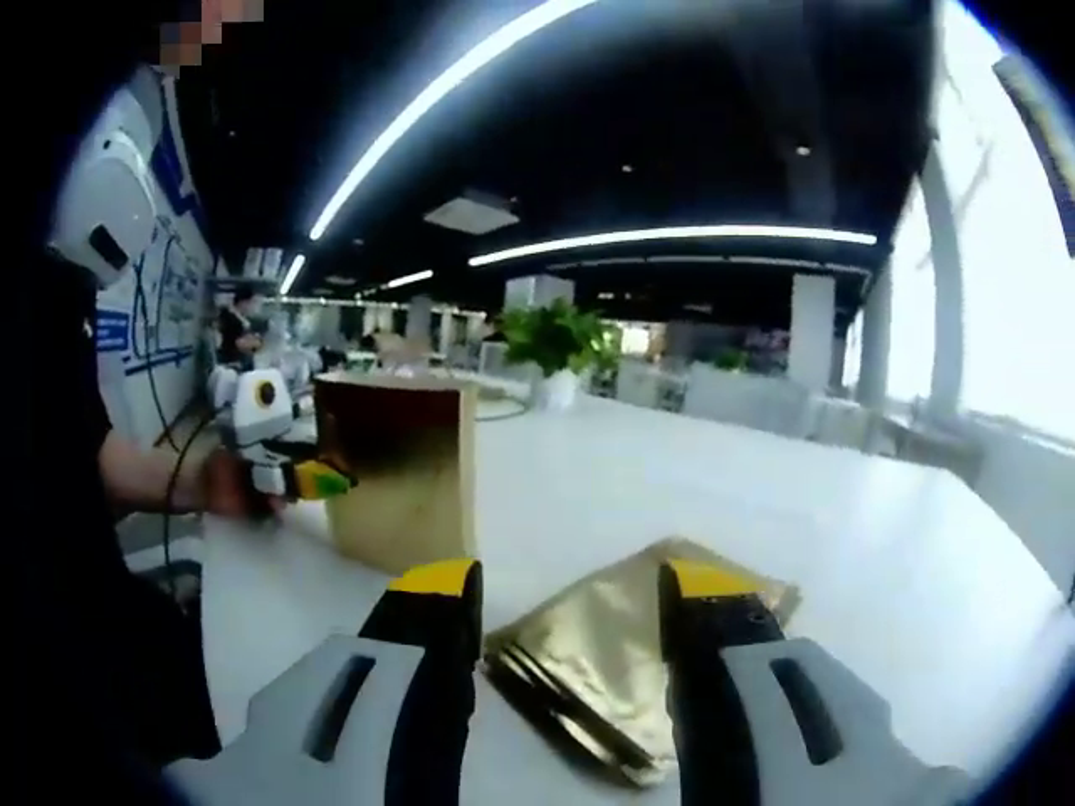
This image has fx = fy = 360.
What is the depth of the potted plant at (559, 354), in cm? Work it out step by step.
Real size ~ 27.3 cm
Opposite edges: (516, 364), (609, 344)
Size in the image = sqrt((609 - 516)**2 + (364 - 344)**2) = 95 px
Depth = focal length * real size / size in the image = 360 * 27.3 / 95 = 103.5 cm
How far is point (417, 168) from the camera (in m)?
2.939
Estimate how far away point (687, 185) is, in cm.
300.2
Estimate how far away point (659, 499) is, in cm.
44.5
